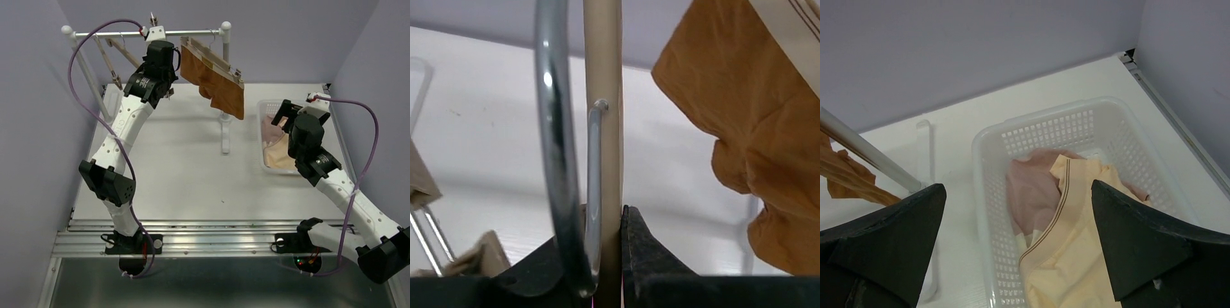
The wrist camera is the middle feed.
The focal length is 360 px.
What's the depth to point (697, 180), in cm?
51.9 centimetres
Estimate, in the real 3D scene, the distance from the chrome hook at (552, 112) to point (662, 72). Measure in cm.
29.5 centimetres
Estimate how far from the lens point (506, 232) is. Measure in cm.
48.0 centimetres
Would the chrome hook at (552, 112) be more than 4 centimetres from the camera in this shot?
yep
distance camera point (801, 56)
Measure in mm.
207 millimetres
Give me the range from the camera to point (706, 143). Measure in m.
0.539 metres
